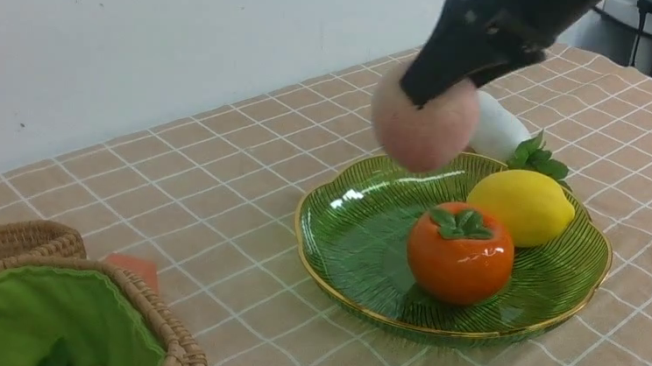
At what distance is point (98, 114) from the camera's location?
2.659 feet

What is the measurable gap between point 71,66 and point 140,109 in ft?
0.290

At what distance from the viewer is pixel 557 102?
3.066ft

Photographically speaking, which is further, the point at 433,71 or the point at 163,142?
the point at 163,142

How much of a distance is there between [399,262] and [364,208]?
6.5 cm

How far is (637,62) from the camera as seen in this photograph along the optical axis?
51.01 inches

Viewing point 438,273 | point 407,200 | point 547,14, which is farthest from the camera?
point 407,200

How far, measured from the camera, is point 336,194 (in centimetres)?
67.8

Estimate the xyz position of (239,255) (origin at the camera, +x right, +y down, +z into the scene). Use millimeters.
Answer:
(-71, 60, 665)

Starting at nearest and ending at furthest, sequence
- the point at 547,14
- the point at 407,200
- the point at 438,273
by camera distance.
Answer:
1. the point at 547,14
2. the point at 438,273
3. the point at 407,200

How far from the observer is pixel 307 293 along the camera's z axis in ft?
2.030

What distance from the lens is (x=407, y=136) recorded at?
1.742ft

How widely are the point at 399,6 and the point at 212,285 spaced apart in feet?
1.683

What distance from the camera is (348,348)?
1.857 ft

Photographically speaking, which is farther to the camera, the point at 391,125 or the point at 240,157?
the point at 240,157

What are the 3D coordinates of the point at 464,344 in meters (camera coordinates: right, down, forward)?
(0.095, 0.112, 0.540)

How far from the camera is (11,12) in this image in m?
0.716

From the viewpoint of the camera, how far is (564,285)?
0.593 metres

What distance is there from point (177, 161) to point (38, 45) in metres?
0.159

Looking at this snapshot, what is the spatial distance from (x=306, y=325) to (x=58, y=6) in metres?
0.376

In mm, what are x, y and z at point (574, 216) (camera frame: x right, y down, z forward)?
(205, 28, 638)

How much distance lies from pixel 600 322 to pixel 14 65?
55.0cm

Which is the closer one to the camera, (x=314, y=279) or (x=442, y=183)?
(x=314, y=279)
